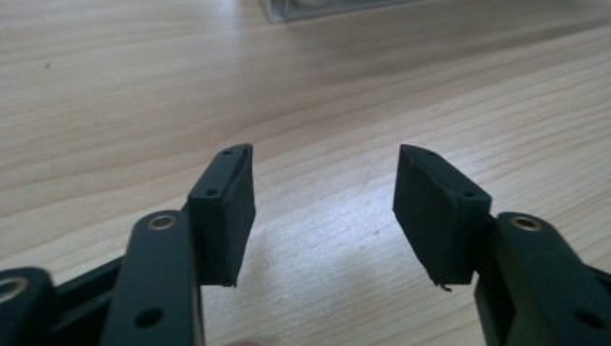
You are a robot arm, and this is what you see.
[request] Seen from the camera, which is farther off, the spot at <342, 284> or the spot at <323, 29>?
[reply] the spot at <323, 29>
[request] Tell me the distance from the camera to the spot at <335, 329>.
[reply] 11.8 cm
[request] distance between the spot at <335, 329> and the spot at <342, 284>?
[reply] 1.7 cm
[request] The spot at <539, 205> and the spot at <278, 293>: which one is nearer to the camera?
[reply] the spot at <278, 293>
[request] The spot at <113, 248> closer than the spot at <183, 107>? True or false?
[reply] true
